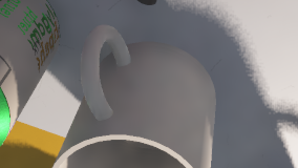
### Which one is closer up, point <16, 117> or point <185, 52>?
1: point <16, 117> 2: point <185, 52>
1

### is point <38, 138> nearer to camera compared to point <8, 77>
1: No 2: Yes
1

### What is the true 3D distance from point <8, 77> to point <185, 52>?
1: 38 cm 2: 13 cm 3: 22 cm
2

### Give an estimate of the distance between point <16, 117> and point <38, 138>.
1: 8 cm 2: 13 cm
2

